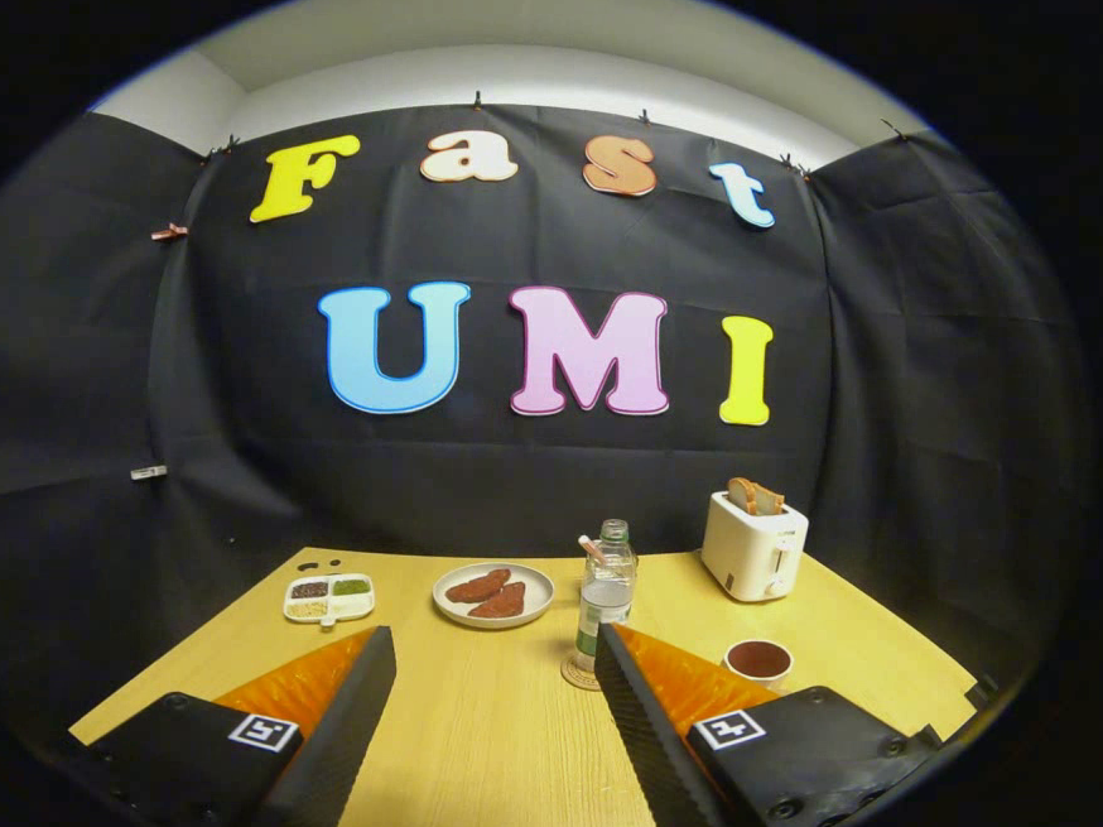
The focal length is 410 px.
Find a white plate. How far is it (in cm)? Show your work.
Location: (540, 589)
Edge pixels: (433, 595), (553, 595)
Size in pixels = 553 - 433 = 120 px
Real size ≈ 20.4 cm
Depth = focal length · real size / size in pixels = 410 · 20.4 / 120 = 69.7 cm
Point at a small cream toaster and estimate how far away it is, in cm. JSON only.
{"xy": [754, 541], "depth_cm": 56.3}
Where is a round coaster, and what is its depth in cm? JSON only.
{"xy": [574, 673], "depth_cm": 44.1}
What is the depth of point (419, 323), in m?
0.798
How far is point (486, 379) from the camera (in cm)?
82.4
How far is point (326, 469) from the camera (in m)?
0.832
